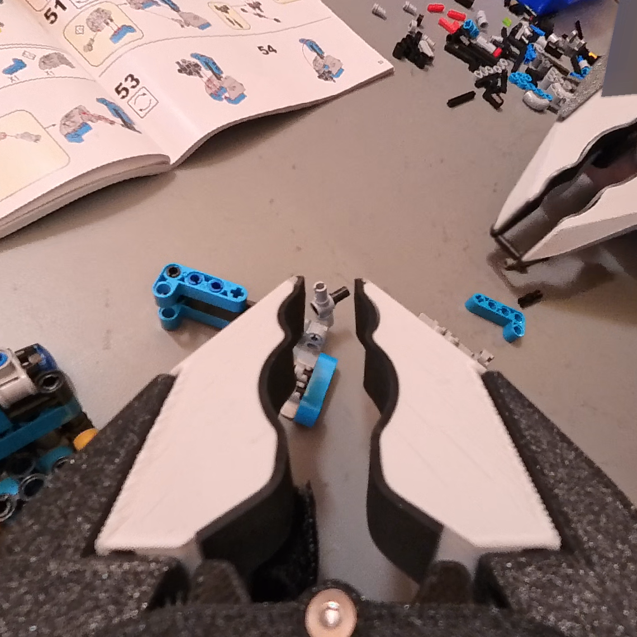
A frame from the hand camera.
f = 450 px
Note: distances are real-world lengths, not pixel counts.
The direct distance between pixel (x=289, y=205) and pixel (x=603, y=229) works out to 155 mm.
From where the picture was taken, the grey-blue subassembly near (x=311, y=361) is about 188 mm away.
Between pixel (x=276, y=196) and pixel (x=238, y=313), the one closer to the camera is pixel (x=238, y=313).
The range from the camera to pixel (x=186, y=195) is 211 mm.
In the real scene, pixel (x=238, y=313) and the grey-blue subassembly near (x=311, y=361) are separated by 37 mm, point to point.
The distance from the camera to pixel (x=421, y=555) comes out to 70 mm.
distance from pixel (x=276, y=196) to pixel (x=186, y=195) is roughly 43 mm
